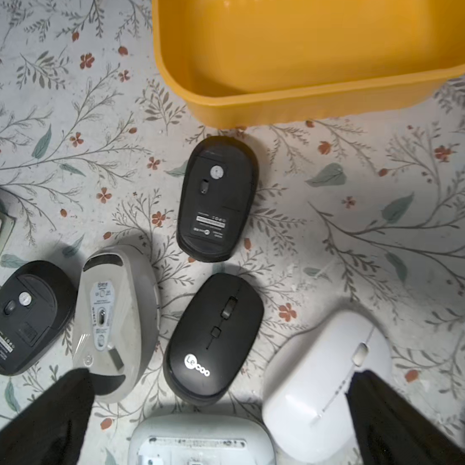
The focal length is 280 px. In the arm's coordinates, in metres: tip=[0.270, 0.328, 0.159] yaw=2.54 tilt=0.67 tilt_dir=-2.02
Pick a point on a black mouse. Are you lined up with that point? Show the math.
Black mouse: at (214, 338)
Where the gripper would land, going straight down: (244, 327)
Gap right in the image ≈ -0.022 m
Gap up in the image ≈ -0.007 m
Image right, in the arm's axes = (cos(yaw), sin(yaw)) = (cos(2.54), sin(2.54)) = (-0.824, 0.566)
Image up, in the arm's axes = (-sin(yaw), cos(yaw)) = (-0.566, -0.824)
Move = gap right × image right + gap up × image up = -0.022 × (-0.824, 0.566) + (-0.007) × (-0.566, -0.824) = (0.022, -0.007) m
New position = tip + move = (0.270, 0.328) + (0.022, -0.007) = (0.292, 0.321) m
Length of the move = √(0.022² + (-0.007)²) = 0.023 m
Lined up (within 0.02 m)? 0.023 ≥ 0.02, so no
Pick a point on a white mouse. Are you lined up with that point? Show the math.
White mouse: at (326, 387)
Where the gripper would land, going straight down: (244, 327)
Gap right in the image ≈ 0.060 m
Gap up in the image ≈ -0.036 m
Image right, in the arm's axes = (cos(yaw), sin(yaw)) = (cos(2.54), sin(2.54)) = (-0.824, 0.566)
Image up, in the arm's axes = (-sin(yaw), cos(yaw)) = (-0.566, -0.824)
Move = gap right × image right + gap up × image up = 0.060 × (-0.824, 0.566) + (-0.036) × (-0.566, -0.824) = (-0.029, 0.064) m
New position = tip + move = (0.270, 0.328) + (-0.029, 0.064) = (0.241, 0.392) m
Length of the move = √((-0.029)² + 0.064²) = 0.070 m
Lined up (within 0.02 m)? 0.070 ≥ 0.02, so no
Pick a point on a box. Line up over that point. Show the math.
Box: at (326, 39)
Where the gripper would land, going straight down: (244, 327)
Gap right in the image ≈ 0.078 m
Gap up in the image ≈ 0.240 m
Image right, in the arm's axes = (cos(yaw), sin(yaw)) = (cos(2.54), sin(2.54)) = (-0.824, 0.566)
Image up, in the arm's axes = (-sin(yaw), cos(yaw)) = (-0.566, -0.824)
Move = gap right × image right + gap up × image up = 0.078 × (-0.824, 0.566) + 0.240 × (-0.566, -0.824) = (-0.200, -0.154) m
New position = tip + move = (0.270, 0.328) + (-0.200, -0.154) = (0.070, 0.174) m
Length of the move = √((-0.200)² + (-0.154)²) = 0.252 m
Lined up already (within 0.02 m)? 0.252 ≥ 0.02, so no
